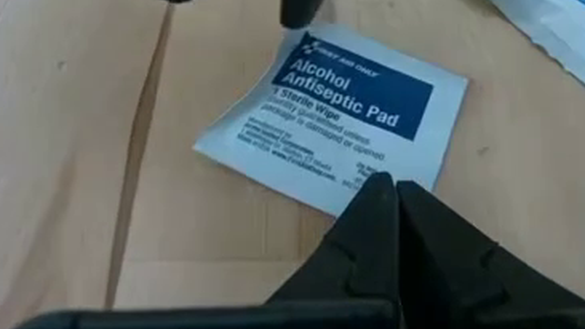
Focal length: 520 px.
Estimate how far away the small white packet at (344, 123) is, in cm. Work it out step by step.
Real size ≈ 4.8 cm
Edges: (254, 86), (440, 164)
Size in pixels = √((440 − 254)² + (164 − 86)²) = 202 px
Depth = focal length × real size ÷ size in pixels = 520 × 4.8 ÷ 202 = 12.4 cm
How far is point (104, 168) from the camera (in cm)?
10.9
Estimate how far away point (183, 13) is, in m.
0.14
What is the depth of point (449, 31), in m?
0.15
